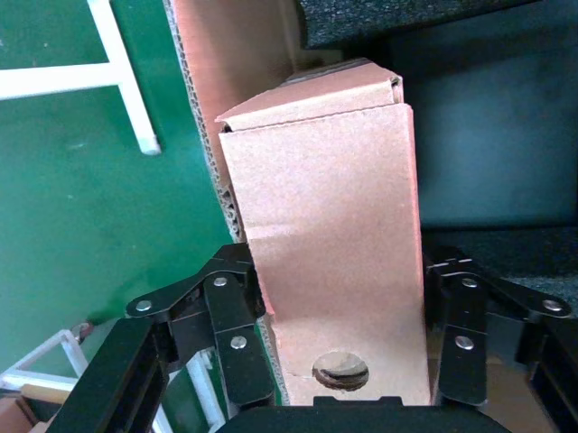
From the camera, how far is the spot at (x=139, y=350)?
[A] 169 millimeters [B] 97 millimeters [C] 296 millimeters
B
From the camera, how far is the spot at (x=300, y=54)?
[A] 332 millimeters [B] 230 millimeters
A
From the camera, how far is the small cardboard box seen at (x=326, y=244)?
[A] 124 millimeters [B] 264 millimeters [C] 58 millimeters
A
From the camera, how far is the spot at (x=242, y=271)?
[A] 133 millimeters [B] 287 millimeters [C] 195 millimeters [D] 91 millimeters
A
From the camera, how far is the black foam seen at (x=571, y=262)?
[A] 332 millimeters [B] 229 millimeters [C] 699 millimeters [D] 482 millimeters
A
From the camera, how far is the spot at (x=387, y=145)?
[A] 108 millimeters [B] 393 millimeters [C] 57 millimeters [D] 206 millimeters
A
